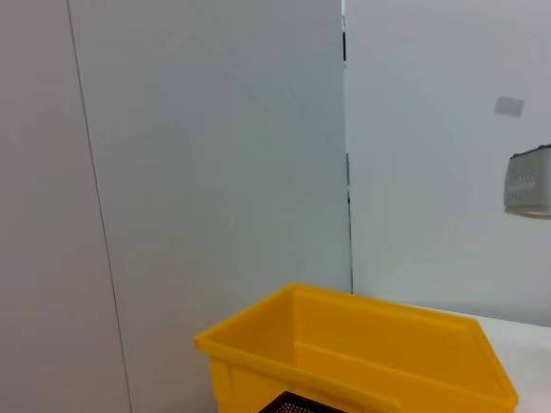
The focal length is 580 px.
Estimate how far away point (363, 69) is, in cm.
75.5
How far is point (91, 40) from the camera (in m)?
0.452
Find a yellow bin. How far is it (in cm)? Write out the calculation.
Position in the image: (419, 371)
Endpoints: (208, 353), (515, 392)
Size in the image = √((515 − 208)² + (392 − 353)²) = 309 px
Actual size ≈ 24.1 cm
Distance = focal length × actual size / size in the image = 580 × 24.1 / 309 = 45.2 cm
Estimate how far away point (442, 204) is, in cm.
75.1
